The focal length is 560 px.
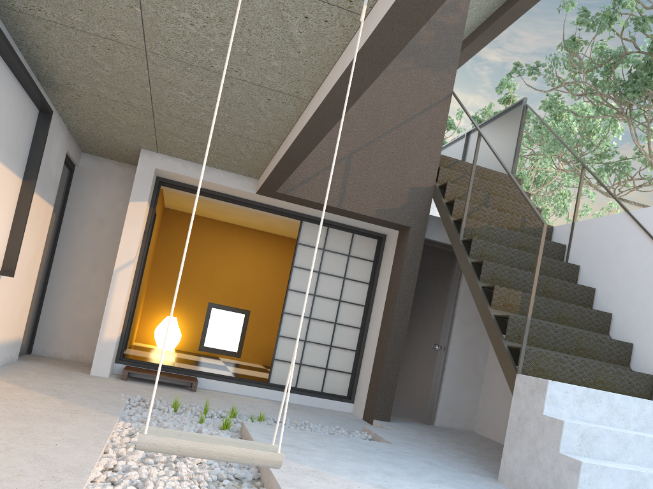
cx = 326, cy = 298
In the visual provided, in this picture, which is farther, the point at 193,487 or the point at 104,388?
the point at 104,388

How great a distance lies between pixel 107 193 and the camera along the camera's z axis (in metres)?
6.04

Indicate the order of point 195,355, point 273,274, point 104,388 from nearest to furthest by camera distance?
point 104,388 → point 195,355 → point 273,274

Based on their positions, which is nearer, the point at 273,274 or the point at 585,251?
the point at 585,251

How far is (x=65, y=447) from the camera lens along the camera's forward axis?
2.77 metres

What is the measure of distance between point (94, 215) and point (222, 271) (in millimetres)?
2839

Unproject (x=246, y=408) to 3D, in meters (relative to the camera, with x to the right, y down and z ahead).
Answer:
(-0.72, 1.00, 5.09)

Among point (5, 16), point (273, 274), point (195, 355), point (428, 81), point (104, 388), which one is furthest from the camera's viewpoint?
point (273, 274)

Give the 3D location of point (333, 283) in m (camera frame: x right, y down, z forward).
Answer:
(0.08, -0.16, 6.32)

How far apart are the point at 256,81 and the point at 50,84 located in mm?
1778

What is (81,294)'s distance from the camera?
5963 millimetres

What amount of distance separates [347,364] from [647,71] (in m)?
4.60

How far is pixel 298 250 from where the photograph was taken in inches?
245

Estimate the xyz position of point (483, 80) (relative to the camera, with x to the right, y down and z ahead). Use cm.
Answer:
(517, -719, 1861)

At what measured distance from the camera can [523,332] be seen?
382 cm

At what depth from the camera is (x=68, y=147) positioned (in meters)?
5.37

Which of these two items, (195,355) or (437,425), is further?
(195,355)

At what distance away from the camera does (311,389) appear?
624cm

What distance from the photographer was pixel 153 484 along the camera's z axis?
251 centimetres

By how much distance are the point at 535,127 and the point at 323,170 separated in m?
5.81

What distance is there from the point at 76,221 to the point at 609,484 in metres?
5.41

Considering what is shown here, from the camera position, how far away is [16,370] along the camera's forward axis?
15.3 feet

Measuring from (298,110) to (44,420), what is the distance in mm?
2430
